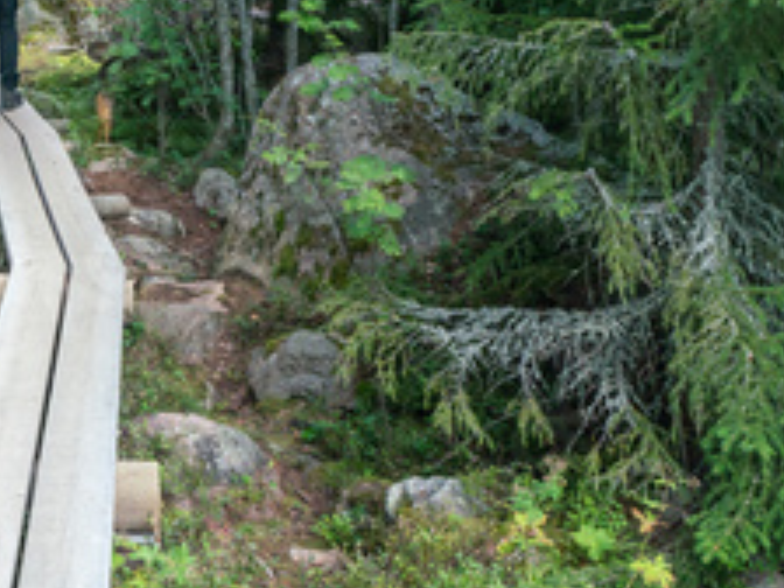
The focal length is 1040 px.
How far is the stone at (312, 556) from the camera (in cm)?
629.3
